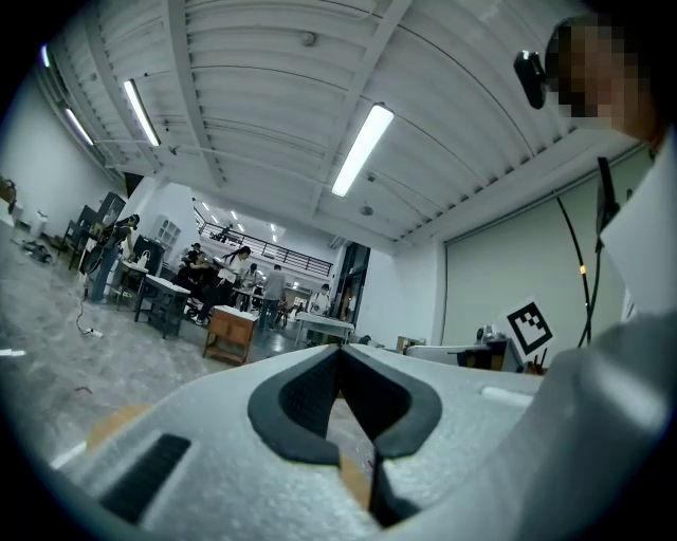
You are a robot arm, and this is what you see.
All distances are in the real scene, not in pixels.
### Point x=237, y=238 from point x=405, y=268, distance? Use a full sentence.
Measured point to point, point x=237, y=238 and point x=405, y=268 are 5.44 m apart.

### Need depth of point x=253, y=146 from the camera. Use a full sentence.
Point x=253, y=146 is at a depth of 1.73 m.

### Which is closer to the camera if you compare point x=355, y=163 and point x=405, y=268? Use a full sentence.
Of the two, point x=355, y=163 and point x=405, y=268, the one nearest the camera is point x=355, y=163.

